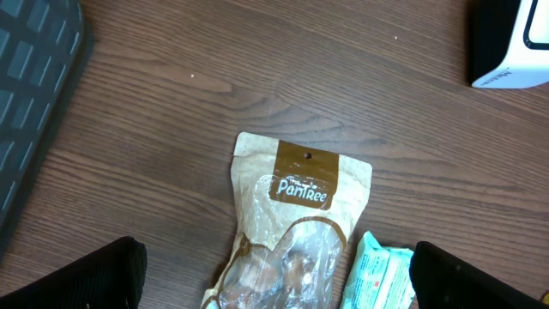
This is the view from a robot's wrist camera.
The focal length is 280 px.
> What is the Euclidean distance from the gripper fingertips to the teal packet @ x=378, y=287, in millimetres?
246 mm.
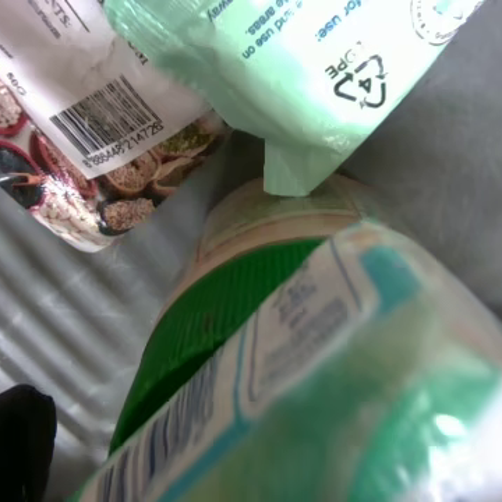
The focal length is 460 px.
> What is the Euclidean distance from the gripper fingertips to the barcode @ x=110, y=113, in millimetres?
71 mm.
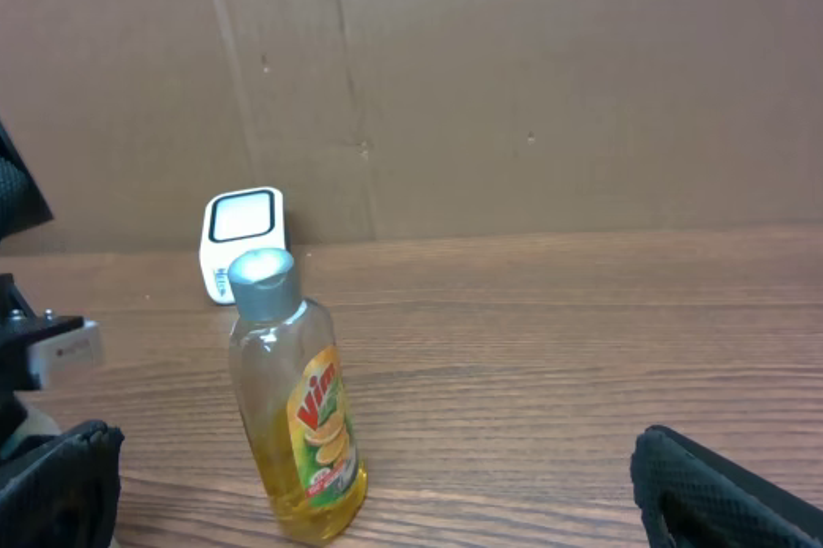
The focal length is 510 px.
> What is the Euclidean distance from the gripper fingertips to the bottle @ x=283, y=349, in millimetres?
153 mm.
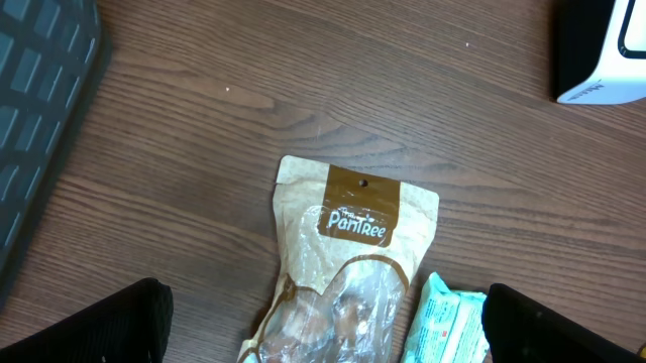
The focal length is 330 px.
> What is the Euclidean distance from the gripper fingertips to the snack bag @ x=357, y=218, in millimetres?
191 mm.
